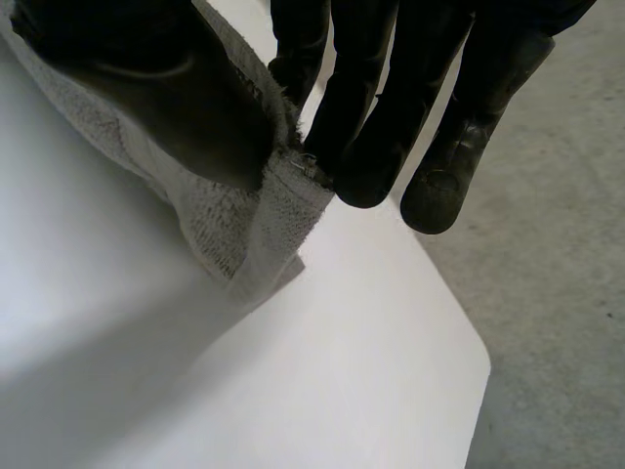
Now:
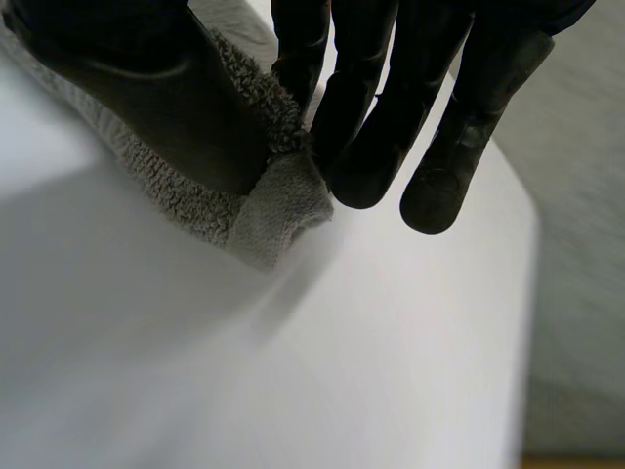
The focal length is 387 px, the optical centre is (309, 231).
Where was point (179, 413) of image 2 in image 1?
out of view
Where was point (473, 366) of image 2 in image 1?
out of view
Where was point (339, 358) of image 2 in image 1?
out of view
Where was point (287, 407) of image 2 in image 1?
out of view
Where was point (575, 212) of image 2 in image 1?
[526, 366]
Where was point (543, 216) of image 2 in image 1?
[501, 366]
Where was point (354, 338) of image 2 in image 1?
out of view
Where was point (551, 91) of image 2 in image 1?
[498, 270]
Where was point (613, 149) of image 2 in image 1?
[549, 319]
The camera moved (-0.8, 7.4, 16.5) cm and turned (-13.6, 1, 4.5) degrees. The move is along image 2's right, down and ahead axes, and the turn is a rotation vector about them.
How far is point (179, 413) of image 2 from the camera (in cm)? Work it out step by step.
Same point in image 1: out of view, so can't triangulate
Depth by eye ≈ 14.8 cm
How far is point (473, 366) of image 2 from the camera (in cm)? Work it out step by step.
Same point in image 1: out of view, so can't triangulate
Depth by eye ≈ 30.4 cm
